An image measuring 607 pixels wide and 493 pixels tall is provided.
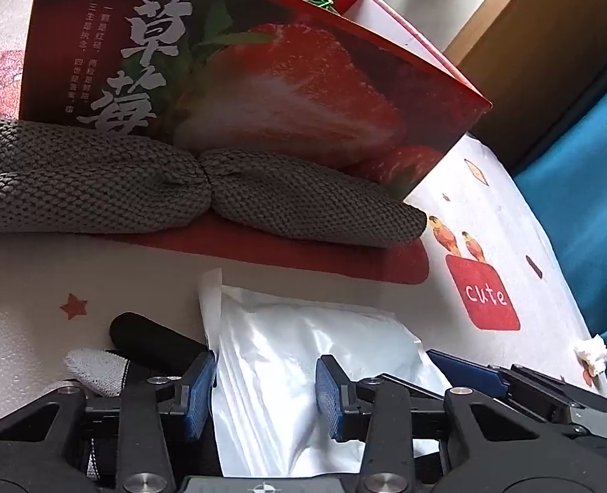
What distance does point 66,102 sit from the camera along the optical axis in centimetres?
17.5

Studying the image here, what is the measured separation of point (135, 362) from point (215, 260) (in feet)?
0.262

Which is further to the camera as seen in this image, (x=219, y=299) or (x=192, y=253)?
(x=192, y=253)

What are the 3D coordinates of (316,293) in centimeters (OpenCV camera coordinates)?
(0.8, 2.9, 25.0)

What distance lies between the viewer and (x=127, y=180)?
185 mm

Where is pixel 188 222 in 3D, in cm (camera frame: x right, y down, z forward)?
(-6.3, -1.4, 22.2)

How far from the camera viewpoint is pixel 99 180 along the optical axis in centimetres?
17.2

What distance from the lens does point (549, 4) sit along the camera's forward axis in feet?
1.801

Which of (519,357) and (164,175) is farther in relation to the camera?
(519,357)

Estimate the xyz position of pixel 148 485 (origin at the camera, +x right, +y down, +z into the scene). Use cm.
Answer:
(-2.5, 3.9, 5.5)

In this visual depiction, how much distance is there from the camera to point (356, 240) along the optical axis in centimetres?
28.2

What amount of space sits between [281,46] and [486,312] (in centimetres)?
28.5

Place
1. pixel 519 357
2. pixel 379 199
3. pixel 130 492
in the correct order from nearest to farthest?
pixel 130 492
pixel 379 199
pixel 519 357

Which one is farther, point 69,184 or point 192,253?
point 192,253

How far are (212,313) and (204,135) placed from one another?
106 mm

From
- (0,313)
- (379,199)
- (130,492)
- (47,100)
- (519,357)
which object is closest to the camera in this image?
(130,492)

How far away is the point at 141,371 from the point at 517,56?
79.9cm

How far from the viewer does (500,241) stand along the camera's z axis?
0.464 m

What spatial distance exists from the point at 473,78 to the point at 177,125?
0.658 metres

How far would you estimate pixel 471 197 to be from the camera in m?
0.492

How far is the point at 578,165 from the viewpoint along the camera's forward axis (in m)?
0.532

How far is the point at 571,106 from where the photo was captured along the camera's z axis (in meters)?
0.738

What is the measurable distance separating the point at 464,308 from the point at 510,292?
0.355 ft
